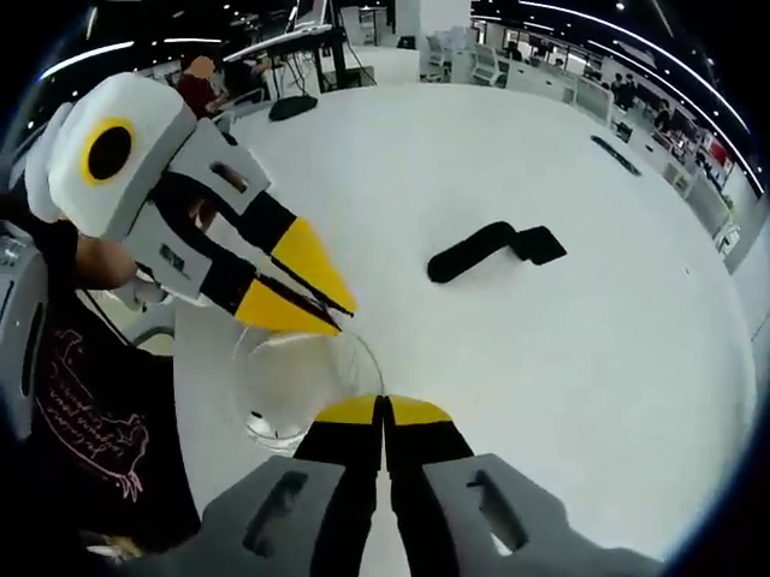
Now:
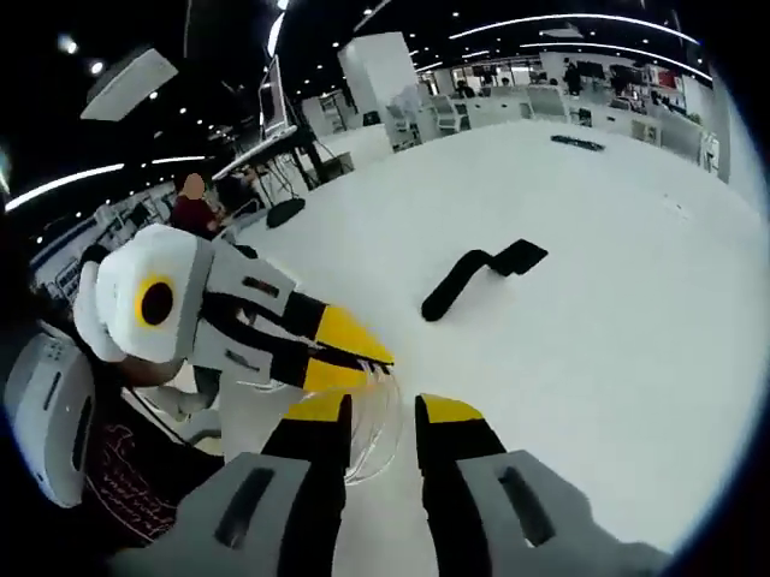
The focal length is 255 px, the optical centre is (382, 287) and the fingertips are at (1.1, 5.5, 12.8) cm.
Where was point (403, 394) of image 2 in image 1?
[372, 353]
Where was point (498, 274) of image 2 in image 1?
[516, 257]
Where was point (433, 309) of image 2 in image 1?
[441, 270]
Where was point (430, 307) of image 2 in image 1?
[438, 266]
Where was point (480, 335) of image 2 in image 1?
[483, 315]
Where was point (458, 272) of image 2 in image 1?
[479, 240]
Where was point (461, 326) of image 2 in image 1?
[466, 296]
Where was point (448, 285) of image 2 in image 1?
[464, 249]
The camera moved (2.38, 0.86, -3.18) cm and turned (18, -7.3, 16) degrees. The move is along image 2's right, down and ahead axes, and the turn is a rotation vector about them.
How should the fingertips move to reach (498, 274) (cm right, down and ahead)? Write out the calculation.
Match in image 1: (516, 257)
Lens distortion: small
With the camera's turn undone = (516, 257) rotated by (-18, 7.3, -16) degrees = (555, 294)
Parallax in x = 555 - 498 = 57 px
Pixels from centre = 555 - 382 = 173 px
Depth = (focal length · move right - pixels from centre · move ahead) / parallax = (255 · 2.38 - 173 · (-3.18)) / 57 = (606.9 - (-550.14)) / 57 = 1157.04 / 57 = 20.3 cm
Right of the camera ≈ 10.0 cm
Down from the camera ≈ -1.1 cm
Offset = (right, down, depth) - fingertips = (10.0, -1.1, 20.3) - (1.1, 5.5, 12.8) = (8.9, -6.6, 7.5) cm
Between the fingers? no
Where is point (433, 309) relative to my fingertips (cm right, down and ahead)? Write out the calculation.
Match in image 1: (441, 270)
Lens distortion: small
With the camera's turn undone = (441, 270) rotated by (-18, 7.3, -16) degrees = (482, 330)
Parallax in x = 482 - 433 = 49 px
Pixels from centre = 482 - 382 = 100 px
Depth = (focal length · move right - pixels from centre · move ahead) / parallax = (255 · 2.38 - 100 · (-3.18)) / 49 = (606.9 - (-318)) / 49 = 924.9 / 49 = 18.9 cm
Right of the camera = (x - centre x) · depth / focal length = (433 - 382) · 18.9 / 255 = 3.8 cm
Down from the camera = (y - centre y) · depth / focal length = (309 - 287) · 18.9 / 255 = 1.6 cm
Offset = (right, down, depth) - fingertips = (3.8, 1.6, 18.9) - (1.1, 5.5, 12.8) = (2.7, -3.9, 6.1) cm
Between the fingers? no
